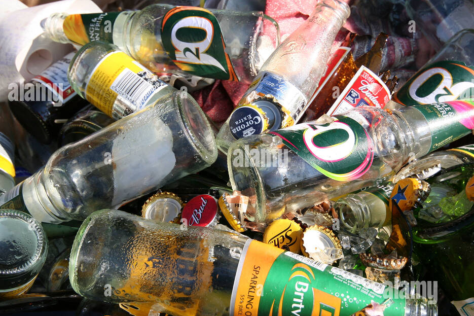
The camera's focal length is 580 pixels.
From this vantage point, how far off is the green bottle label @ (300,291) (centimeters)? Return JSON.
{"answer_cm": 35}
